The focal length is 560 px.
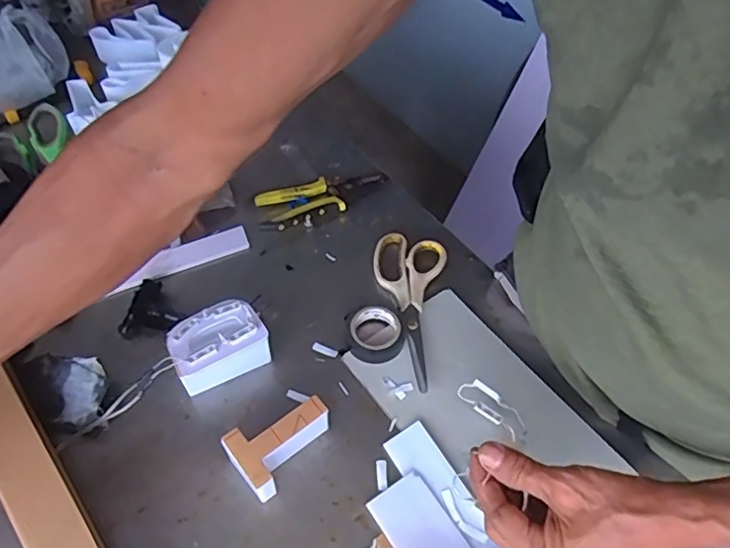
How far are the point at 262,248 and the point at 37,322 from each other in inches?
11.55

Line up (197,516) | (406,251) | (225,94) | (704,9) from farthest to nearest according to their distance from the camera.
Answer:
(406,251) > (197,516) > (225,94) > (704,9)

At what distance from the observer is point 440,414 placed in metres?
0.510

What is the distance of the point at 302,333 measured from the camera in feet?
1.849

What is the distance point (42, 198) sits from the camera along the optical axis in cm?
33.6

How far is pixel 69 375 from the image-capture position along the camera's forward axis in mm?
507

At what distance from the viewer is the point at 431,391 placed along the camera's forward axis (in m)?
0.519

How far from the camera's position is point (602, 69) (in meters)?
0.262

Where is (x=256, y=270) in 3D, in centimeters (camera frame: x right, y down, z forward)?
(-11.8, -0.4, 61.4)

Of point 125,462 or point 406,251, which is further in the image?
point 406,251

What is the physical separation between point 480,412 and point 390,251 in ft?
0.692

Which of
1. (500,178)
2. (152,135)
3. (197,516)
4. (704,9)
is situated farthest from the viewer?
(500,178)

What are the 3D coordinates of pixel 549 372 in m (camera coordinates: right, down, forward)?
(0.183, 0.098, 0.558)

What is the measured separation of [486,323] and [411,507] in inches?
8.08

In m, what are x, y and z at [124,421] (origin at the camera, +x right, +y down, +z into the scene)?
(-0.214, 0.132, 0.501)

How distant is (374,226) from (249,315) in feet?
0.667

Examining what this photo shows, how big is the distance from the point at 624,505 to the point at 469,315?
0.874ft

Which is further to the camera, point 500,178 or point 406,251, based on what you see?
point 500,178

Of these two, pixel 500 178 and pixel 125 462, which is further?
pixel 500 178

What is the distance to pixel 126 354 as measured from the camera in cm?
55.2

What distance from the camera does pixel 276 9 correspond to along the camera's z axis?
0.261m

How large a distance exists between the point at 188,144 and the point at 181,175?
0.079 feet

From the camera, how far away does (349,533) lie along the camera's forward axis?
454 mm
